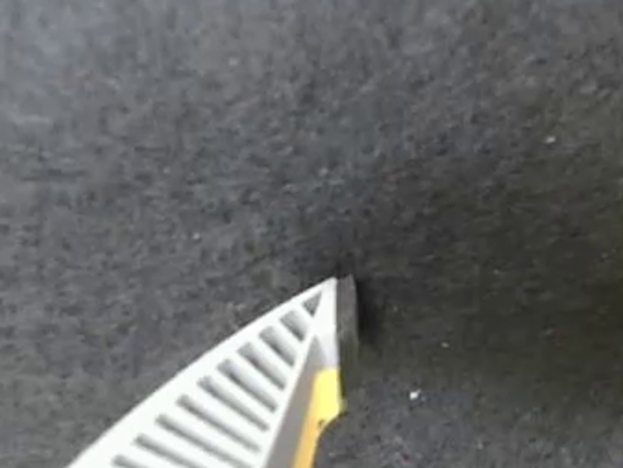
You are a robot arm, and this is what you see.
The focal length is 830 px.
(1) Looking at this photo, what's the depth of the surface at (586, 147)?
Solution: about 3.2 inches
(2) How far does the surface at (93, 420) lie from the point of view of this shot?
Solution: about 4.2 inches
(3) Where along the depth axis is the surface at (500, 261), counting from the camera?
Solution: about 3.5 inches
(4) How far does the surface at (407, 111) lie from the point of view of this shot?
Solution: about 3.2 inches
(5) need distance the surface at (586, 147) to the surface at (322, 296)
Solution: about 1.3 inches
